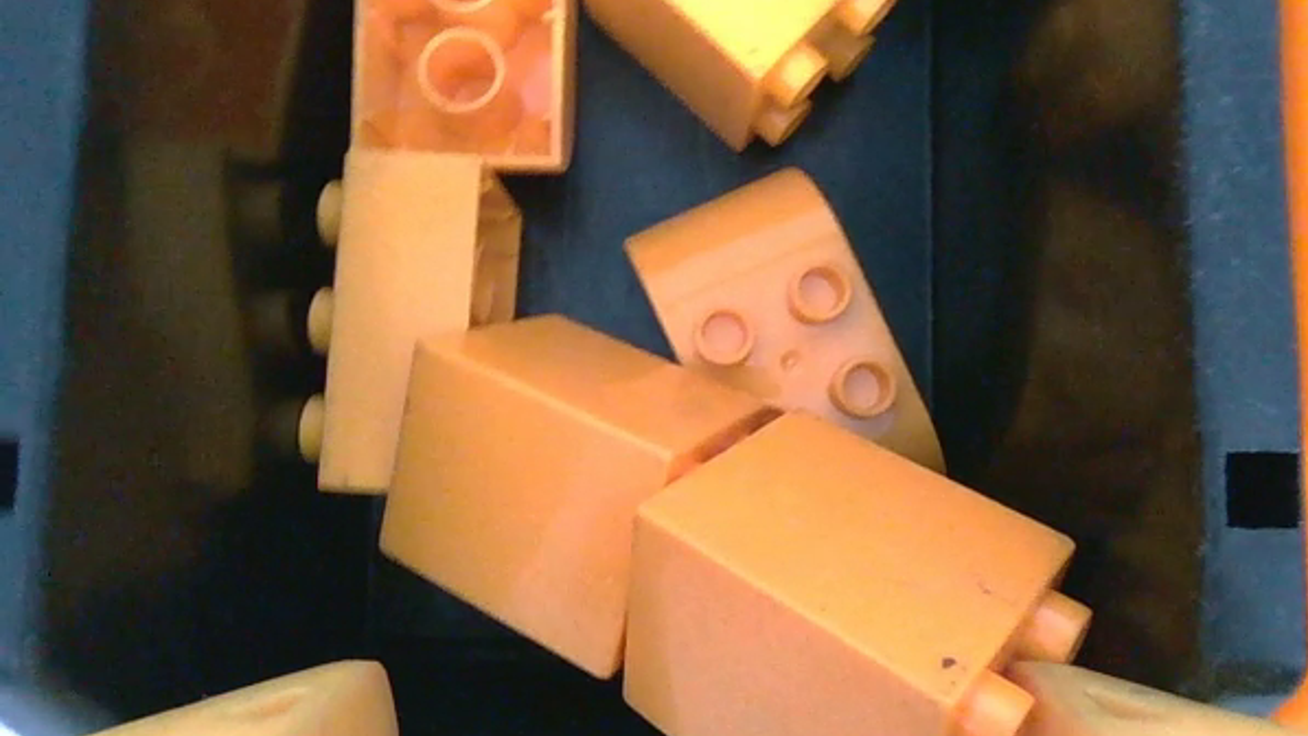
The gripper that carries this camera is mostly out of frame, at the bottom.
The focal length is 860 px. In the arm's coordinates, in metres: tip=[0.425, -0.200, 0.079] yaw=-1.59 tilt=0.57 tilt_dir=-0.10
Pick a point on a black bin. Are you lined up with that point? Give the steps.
Black bin: pixel (1238, 187)
Where the gripper would land: (695, 711)
Error right in the image ≈ 0.050 m
Error up in the image ≈ 0.052 m
Image right, in the arm's axes = (cos(yaw), sin(yaw)) = (cos(-1.59), sin(-1.59)) = (-0.019, -1.000)
Image up, in the arm's axes = (-sin(yaw), cos(yaw)) = (1.000, -0.019)
Move = error right × image right + error up × image up = 0.050 × (-0.019, -1.000) + 0.052 × (1.000, -0.019) = (0.051, -0.051) m
New position = tip + move = (0.425, -0.200) + (0.051, -0.051) = (0.476, -0.251) m
Distance to move = √(0.051² + (-0.051)²) = 0.072 m
Lined up (within 0.02 m)? 0.072 ≥ 0.02, so no
